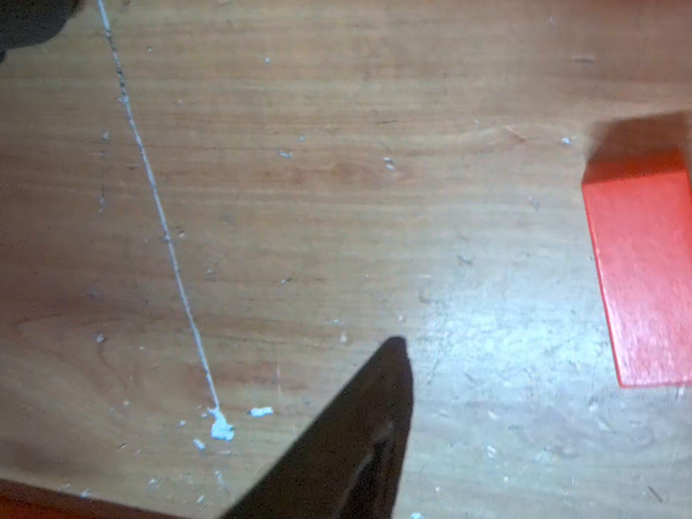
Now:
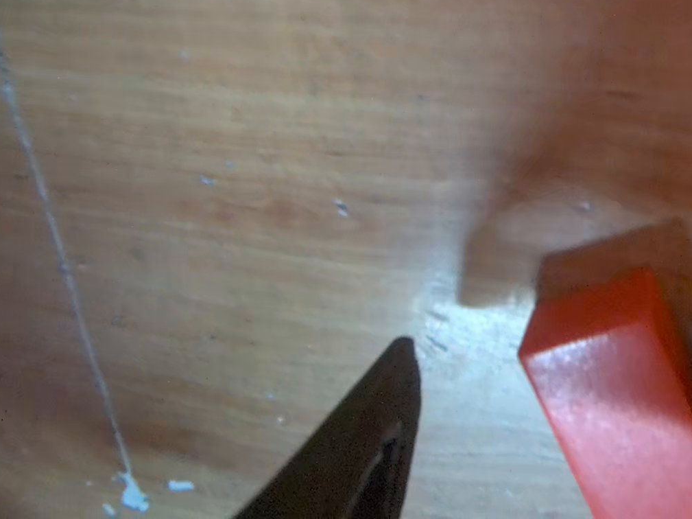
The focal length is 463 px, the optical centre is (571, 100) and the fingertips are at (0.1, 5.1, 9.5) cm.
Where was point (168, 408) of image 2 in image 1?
[251, 345]
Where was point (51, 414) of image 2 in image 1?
[151, 366]
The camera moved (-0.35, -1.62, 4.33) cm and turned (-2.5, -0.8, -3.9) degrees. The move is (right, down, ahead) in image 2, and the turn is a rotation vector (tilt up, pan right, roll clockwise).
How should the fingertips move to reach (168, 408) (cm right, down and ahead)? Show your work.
Same point in image 1: (251, 345)
Lens distortion: small
Corrected for the turn = (251, 345) rotated by (2.5, 0.8, 3.9) degrees = (252, 296)
Shift in y = 296 - 408 = -112 px
Pixels from centre = 296 - 100 = 196 px
Depth = (focal length × move down - pixels from centre × move ahead) / shift = (463 × (-1.62) - 196 × 4.33) / (-112) = (-750.06 - 848.68) / (-112) = -1598.74 / (-112) = 14.3 cm
Right of the camera ≈ -12.5 cm
Down from the camera ≈ 8.9 cm
From the fingertips = (right, down, depth) - fingertips = (-12.5, 8.9, 14.3) - (0.1, 5.1, 9.5) = (-12.6, 3.8, 4.8) cm
Between the fingers? no
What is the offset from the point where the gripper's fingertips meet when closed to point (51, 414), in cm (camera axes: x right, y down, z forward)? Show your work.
Same point in image 1: (151, 366)
Lens distortion: small
Corrected for the turn = (151, 366) rotated by (2.5, 0.8, 3.9) degrees = (156, 309)
Shift in x = 156 - 51 = 105 px
Pixels from centre = 156 - 571 = -415 px
Depth = (focal length × move right - pixels from centre × move ahead) / shift = (463 × (-0.35) - (-415) × 4.33) / 105 = (-162.05 - (-1796.95)) / 105 = 1634.9 / 105 = 15.6 cm
Right of the camera ≈ -17.6 cm
Down from the camera ≈ 10.0 cm
From the fingertips = (right, down, depth) - fingertips = (-17.6, 10.0, 15.6) - (0.1, 5.1, 9.5) = (-17.7, 4.9, 6.1) cm
Between the fingers? no
